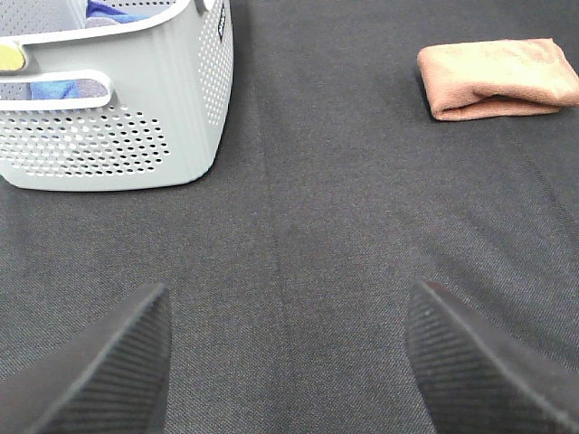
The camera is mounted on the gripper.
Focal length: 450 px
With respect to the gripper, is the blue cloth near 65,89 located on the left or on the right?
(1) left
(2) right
1
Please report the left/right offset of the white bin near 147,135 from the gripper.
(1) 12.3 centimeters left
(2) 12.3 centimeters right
1
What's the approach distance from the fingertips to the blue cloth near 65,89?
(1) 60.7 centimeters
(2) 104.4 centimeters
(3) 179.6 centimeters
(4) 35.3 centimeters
4
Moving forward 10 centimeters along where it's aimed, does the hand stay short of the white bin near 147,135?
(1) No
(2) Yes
2
